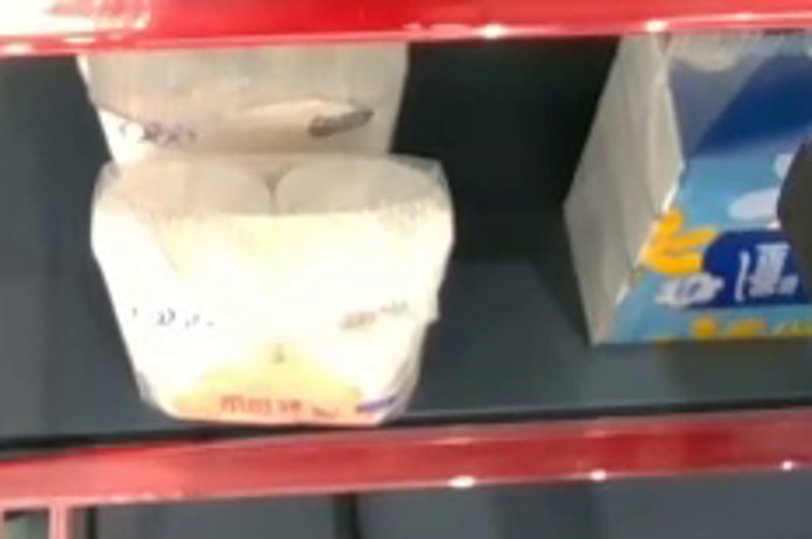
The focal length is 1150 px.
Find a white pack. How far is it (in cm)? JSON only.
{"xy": [274, 260], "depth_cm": 51.3}
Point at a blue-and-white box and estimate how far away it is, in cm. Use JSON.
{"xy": [719, 103], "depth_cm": 48.6}
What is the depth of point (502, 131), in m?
0.71
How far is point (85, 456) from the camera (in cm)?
64.0
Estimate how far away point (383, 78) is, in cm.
55.1
